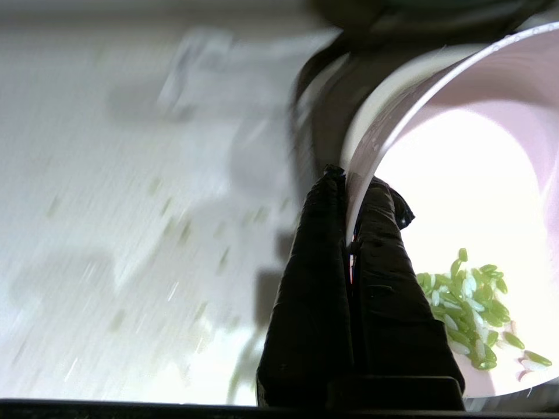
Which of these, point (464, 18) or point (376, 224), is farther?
point (464, 18)

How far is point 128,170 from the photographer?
0.457 m

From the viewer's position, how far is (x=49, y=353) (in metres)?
0.362

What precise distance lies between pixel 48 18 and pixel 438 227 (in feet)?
1.577

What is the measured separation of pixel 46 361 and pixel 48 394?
2.8cm

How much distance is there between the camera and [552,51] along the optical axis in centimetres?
11.2

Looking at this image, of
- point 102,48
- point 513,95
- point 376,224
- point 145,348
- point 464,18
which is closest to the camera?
point 376,224

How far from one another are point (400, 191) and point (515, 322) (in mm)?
71

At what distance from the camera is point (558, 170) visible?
5.75 inches

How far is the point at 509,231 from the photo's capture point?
156 millimetres

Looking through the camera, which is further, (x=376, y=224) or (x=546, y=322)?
(x=546, y=322)

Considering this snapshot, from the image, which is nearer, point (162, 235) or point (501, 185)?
point (501, 185)

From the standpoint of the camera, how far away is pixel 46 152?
462mm

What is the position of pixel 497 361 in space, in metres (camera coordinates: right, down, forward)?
(0.085, 0.059, 0.140)

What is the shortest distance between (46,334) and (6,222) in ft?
0.438

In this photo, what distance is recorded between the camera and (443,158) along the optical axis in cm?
15.1

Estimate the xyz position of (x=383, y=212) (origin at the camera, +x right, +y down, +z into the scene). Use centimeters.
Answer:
(3.1, 0.1, 10.9)

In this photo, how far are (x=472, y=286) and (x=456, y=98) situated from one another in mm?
77

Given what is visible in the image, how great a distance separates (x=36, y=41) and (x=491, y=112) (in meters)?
0.505

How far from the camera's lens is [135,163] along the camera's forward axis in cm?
46.1

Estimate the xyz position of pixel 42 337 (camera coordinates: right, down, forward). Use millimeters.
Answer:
(-219, 119, 368)

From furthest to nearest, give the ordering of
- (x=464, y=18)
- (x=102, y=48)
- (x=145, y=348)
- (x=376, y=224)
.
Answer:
(x=102, y=48), (x=145, y=348), (x=464, y=18), (x=376, y=224)

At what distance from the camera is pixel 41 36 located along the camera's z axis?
458 millimetres
